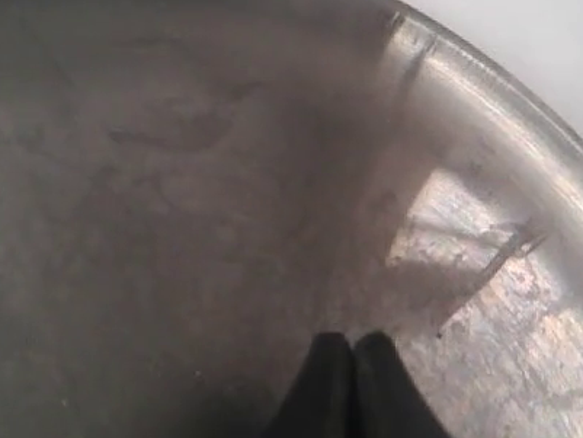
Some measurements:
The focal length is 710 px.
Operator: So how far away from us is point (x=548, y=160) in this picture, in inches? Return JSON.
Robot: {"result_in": 7.2}
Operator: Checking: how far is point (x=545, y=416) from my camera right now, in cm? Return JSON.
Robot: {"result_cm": 15.6}
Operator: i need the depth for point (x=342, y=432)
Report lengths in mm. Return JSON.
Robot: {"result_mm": 87}
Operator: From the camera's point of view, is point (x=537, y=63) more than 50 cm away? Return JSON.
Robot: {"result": false}
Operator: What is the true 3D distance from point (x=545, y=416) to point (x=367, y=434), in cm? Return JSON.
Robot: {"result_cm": 8.5}
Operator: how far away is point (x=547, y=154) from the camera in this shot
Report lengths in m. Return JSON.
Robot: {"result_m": 0.182}
